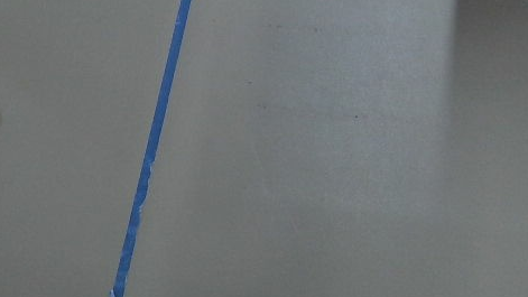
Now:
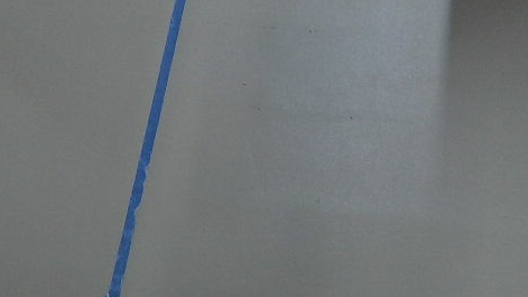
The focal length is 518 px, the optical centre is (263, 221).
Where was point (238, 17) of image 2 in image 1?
[243, 15]
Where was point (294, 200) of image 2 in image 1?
[298, 198]
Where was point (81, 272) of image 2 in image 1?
[85, 269]
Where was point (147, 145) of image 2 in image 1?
[152, 142]
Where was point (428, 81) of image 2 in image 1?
[434, 80]
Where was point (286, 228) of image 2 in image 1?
[290, 226]
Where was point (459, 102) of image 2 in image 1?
[464, 101]
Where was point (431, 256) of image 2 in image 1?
[435, 255]
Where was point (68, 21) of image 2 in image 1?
[75, 19]
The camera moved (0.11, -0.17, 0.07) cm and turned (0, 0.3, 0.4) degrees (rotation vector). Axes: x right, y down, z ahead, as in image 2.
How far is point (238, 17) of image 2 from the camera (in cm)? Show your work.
In image 1: (243, 15)
Lens distortion: small
Corrected for the turn = (243, 15) rotated by (0, -0.3, -0.4) degrees = (239, 15)
Disparity in y = 15 - 17 = -2 px, too small to triangulate
Depth: about 48.2 cm
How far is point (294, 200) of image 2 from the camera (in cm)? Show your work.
In image 1: (298, 198)
Lens distortion: small
Corrected for the turn = (298, 198) rotated by (0, -0.3, -0.4) degrees = (295, 198)
Disparity in y = 198 - 200 = -2 px, too small to triangulate
Depth: about 43.8 cm
